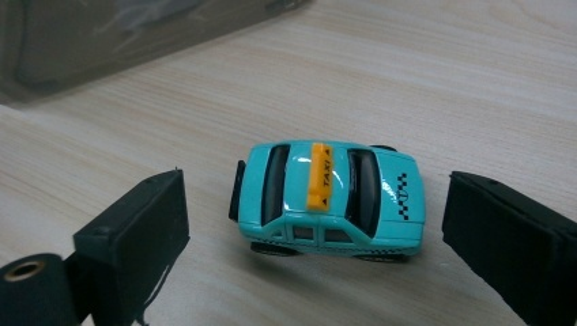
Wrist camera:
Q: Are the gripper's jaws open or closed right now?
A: They're open.
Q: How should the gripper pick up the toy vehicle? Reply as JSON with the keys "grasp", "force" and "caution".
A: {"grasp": "close the jaws on the front and rear ends, which already face them", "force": "gentle but firm", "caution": "it has wheels and may roll if only one jaw touches it"}
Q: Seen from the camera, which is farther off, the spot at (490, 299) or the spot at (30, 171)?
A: the spot at (30, 171)
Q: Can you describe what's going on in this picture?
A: A turquoise toy taxi with a yellow-orange roof sign sits on a pale wood-grain surface, between two black gripper jaws. Part of a grey, see-through-looking object, perhaps a container, shows at the top left.
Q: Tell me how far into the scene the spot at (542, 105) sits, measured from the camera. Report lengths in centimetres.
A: 12.5 cm
